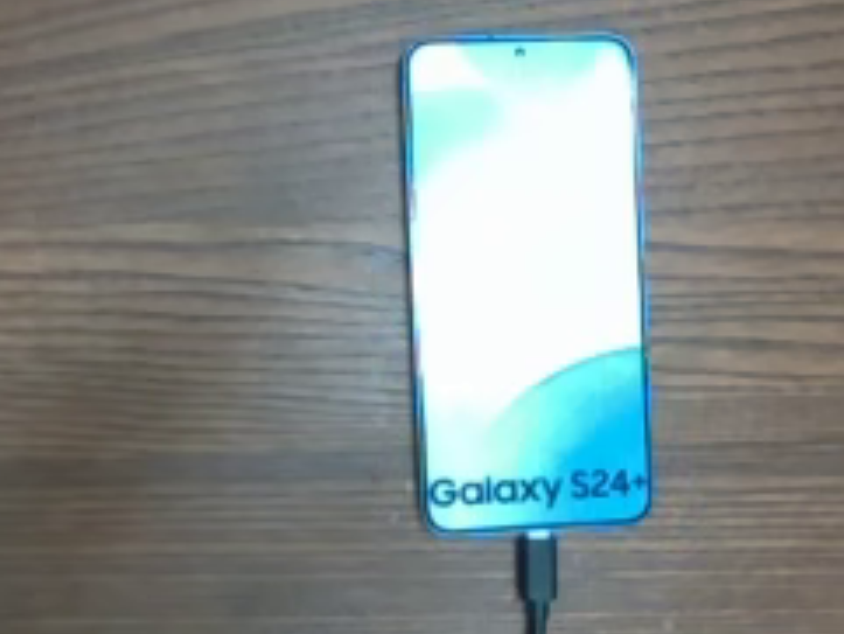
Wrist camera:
how long the phone at (523, 138) is (millimetres)? Reply in plain English. About 157 millimeters.
